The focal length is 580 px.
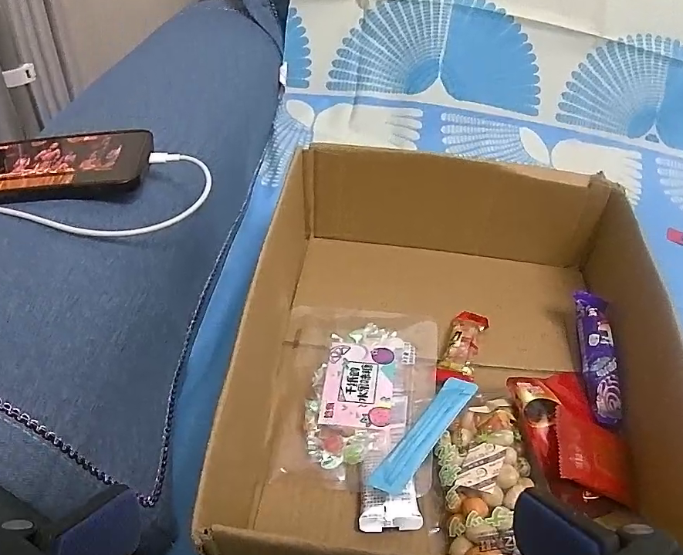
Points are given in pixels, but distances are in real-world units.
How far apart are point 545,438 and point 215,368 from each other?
26.0 centimetres

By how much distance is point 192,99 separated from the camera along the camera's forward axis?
1.713 ft

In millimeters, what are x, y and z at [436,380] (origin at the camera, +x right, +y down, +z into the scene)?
(69, 74, 406)

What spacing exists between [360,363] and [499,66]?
18.17 inches

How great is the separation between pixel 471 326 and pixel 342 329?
10.3cm

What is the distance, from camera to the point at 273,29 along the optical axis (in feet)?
2.262

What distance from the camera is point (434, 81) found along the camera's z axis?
2.233 ft

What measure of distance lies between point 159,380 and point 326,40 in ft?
1.633

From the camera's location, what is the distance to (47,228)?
349 millimetres

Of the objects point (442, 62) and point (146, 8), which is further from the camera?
point (146, 8)

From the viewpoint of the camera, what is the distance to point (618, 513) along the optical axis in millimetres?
330

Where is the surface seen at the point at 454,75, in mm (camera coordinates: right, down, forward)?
(140, -255, 677)

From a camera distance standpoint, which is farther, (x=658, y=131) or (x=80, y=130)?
(x=658, y=131)

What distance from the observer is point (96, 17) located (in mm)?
931

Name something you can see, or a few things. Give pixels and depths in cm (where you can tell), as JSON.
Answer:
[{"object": "red packet", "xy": [582, 445], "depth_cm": 33.7}, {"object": "purple bar", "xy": [599, 357], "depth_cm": 40.5}, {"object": "brown cardboard box", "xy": [424, 368], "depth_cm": 40.6}, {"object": "clear candy bag", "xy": [359, 404]}, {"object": "long blue stick pack", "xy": [419, 434], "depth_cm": 35.6}, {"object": "phone", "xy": [52, 165], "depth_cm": 38.5}]

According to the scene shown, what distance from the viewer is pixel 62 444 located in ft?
0.907

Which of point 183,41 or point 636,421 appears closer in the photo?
point 636,421

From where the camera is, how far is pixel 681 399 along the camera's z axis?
0.309 m
